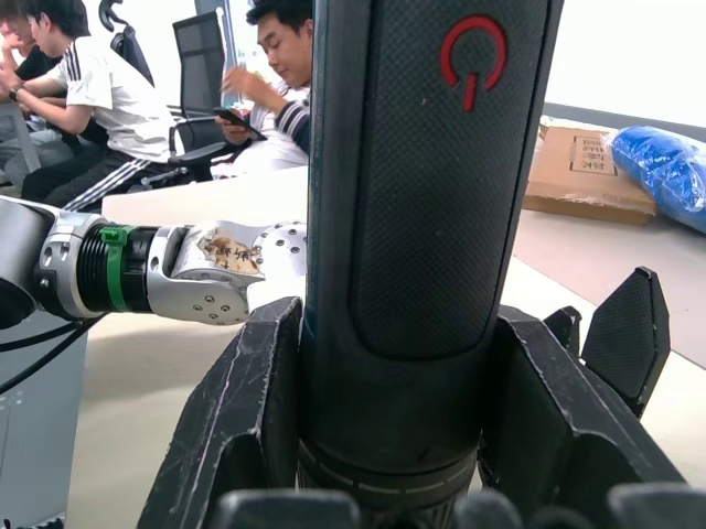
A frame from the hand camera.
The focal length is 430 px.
Between pixel (322,137) and pixel (258,248), the greater distance from the camera belongs to pixel (258,248).
Along the camera's viewing axis, the black electric screwdriver at pixel (414,220) is 60mm out.
Of the pair pixel (534,132) and pixel (106,344), the one farther out is pixel (106,344).
The depth of pixel (281,308) is 82mm.
